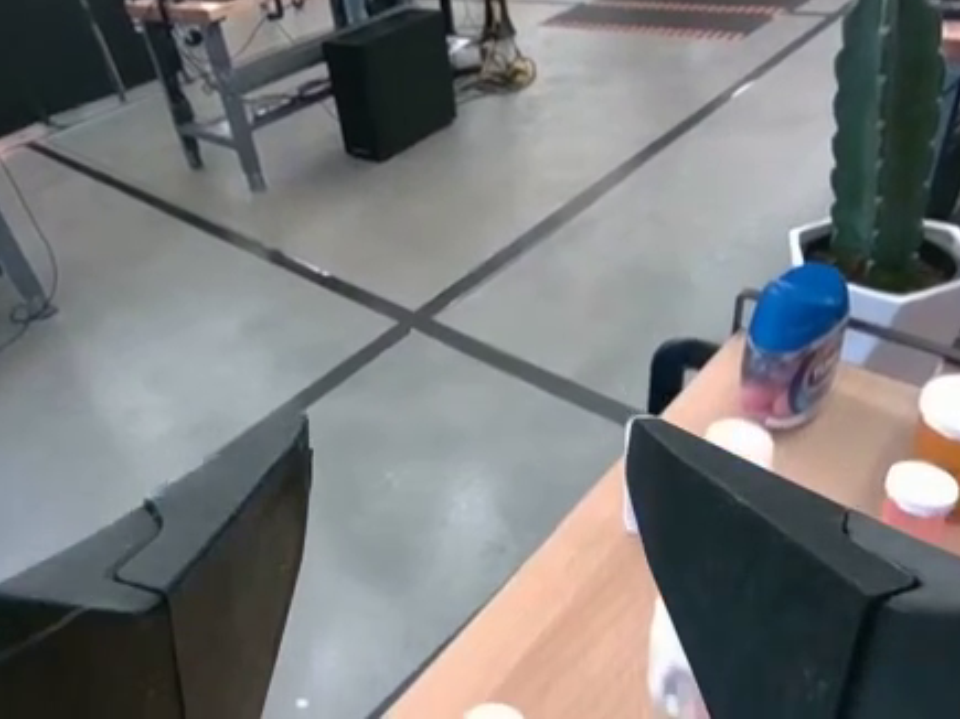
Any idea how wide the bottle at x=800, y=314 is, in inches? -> about 2.0 in
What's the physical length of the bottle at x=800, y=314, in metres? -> about 0.096 m
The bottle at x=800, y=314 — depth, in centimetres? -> about 38.9 cm
